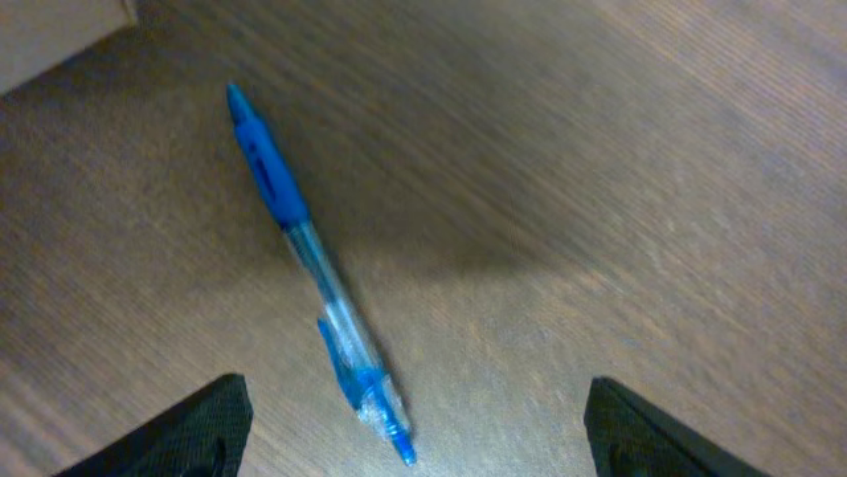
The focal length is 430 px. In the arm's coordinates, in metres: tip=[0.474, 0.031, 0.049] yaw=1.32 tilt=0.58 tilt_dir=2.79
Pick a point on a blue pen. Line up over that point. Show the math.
Blue pen: at (363, 376)
Going straight down, the gripper lands at: (408, 359)
Offset right in the image ≈ -0.016 m
Offset up in the image ≈ -0.005 m
Image right, in the arm's axes = (cos(yaw), sin(yaw)) = (cos(1.32), sin(1.32)) = (0.248, 0.969)
Image up, in the arm's axes = (-sin(yaw), cos(yaw)) = (-0.969, 0.248)
Move = offset right * image right + offset up * image up = -0.016 * (0.248, 0.969) + (-0.005) * (-0.969, 0.248) = (0.001, -0.017) m
New position = tip + move = (0.474, 0.031) + (0.001, -0.017) = (0.475, 0.014) m
Length of the move = sqrt(0.001^2 + (-0.017)^2) = 0.017 m
Lined up already (within 0.02 m)? 0.017 < 0.02, so yes
